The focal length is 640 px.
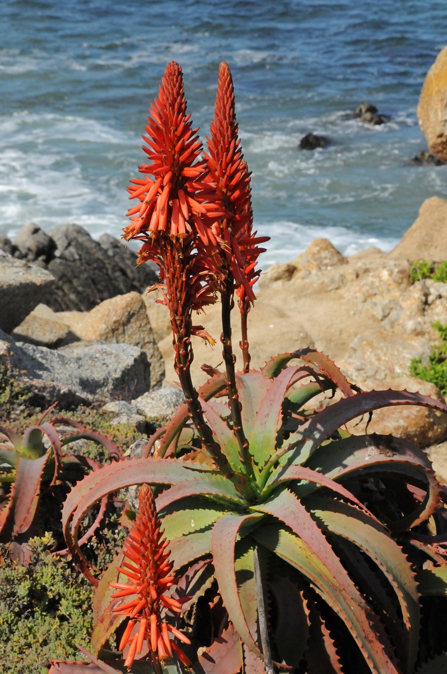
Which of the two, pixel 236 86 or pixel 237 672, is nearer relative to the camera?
pixel 237 672

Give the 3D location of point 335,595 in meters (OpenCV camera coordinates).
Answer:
(0.32, 0.73, 1.81)

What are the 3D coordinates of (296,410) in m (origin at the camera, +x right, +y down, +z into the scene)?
(0.32, 0.32, 2.79)

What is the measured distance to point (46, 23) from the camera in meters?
39.3

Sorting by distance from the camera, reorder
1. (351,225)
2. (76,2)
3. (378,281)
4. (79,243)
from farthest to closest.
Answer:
1. (76,2)
2. (351,225)
3. (79,243)
4. (378,281)

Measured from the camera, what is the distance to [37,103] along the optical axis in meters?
28.2

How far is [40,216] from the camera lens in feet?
61.9

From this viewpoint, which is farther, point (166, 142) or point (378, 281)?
point (378, 281)

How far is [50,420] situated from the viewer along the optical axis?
11.1 feet

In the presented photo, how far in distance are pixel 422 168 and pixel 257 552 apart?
21.4m

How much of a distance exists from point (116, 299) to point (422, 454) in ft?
22.4

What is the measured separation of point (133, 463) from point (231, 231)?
2.93 ft

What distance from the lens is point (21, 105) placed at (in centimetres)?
2783

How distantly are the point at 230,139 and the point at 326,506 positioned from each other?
3.98ft

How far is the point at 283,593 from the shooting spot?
6.70ft

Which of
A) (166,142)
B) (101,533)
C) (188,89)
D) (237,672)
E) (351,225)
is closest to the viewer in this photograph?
(166,142)

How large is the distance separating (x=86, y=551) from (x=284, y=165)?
20.9 metres

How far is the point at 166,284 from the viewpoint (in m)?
1.66

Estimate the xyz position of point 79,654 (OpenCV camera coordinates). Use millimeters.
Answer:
(-529, 1161, 2344)

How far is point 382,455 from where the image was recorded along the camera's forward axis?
2078 mm

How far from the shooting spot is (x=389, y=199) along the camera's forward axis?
19.6m

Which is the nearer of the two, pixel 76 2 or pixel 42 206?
pixel 42 206

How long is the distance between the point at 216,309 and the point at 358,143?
54.5 ft
